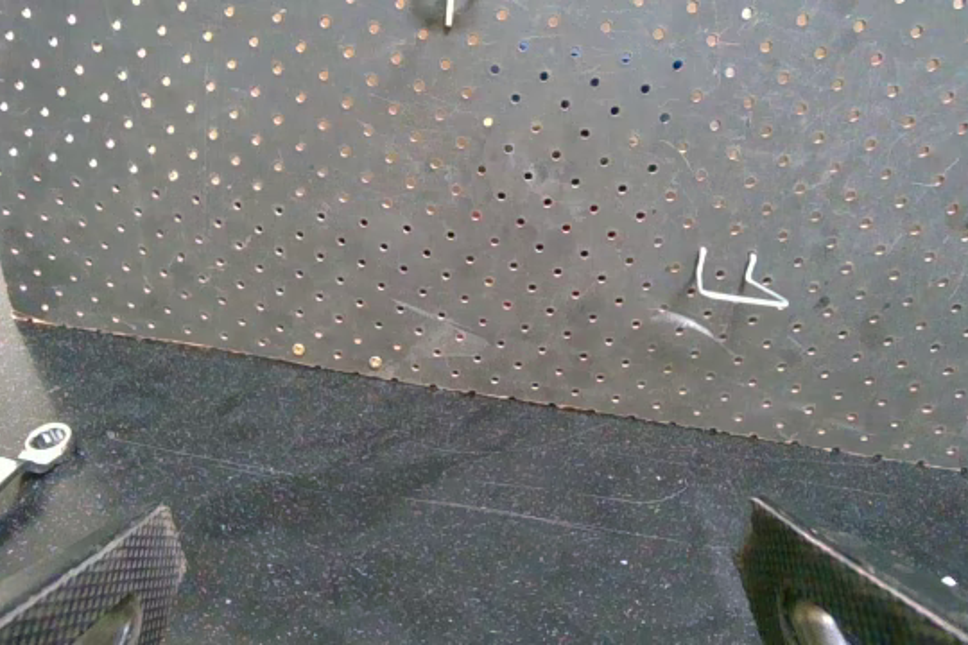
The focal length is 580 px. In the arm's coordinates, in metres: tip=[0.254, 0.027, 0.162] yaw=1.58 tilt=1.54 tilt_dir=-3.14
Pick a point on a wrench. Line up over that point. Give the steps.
Wrench: at (49, 445)
Going straight down, the gripper lands: below the picture
Gap right in the picture ~ -0.205 m
Gap up in the picture ~ 0.157 m
Picture right, in the arm's axes = (cos(yaw), sin(yaw)) = (cos(1.58), sin(1.58)) = (-0.009, 1.000)
Picture up, in the arm's axes = (-sin(yaw), cos(yaw)) = (-1.000, -0.009)
Move = gap right * picture right + gap up * picture up = -0.205 * (-0.009, 1.000) + 0.157 * (-1.000, -0.009) = (-0.155, -0.206) m
New position = tip + move = (0.254, 0.027) + (-0.155, -0.206) = (0.099, -0.179) m
Distance to move = sqrt((-0.155)**2 + (-0.206)**2) = 0.258 m
Lined up before moving (within 0.02 m)? 0.258 >= 0.02, so no
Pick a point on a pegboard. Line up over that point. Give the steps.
Pegboard: at (311, 181)
Going straight down, the gripper lands: below the picture
Gap right in the picture ~ -0.094 m
Gap up in the picture ~ 0.264 m
Picture right, in the arm's axes = (cos(yaw), sin(yaw)) = (cos(1.58), sin(1.58)) = (-0.009, 1.000)
Picture up, in the arm's axes = (-sin(yaw), cos(yaw)) = (-1.000, -0.009)
Move = gap right * picture right + gap up * picture up = -0.094 * (-0.009, 1.000) + 0.264 * (-1.000, -0.009) = (-0.263, -0.096) m
New position = tip + move = (0.254, 0.027) + (-0.263, -0.096) = (-0.009, -0.069) m
Distance to move = sqrt((-0.263)**2 + (-0.096)**2) = 0.280 m
Lined up before moving (within 0.02 m)? 0.280 >= 0.02, so no
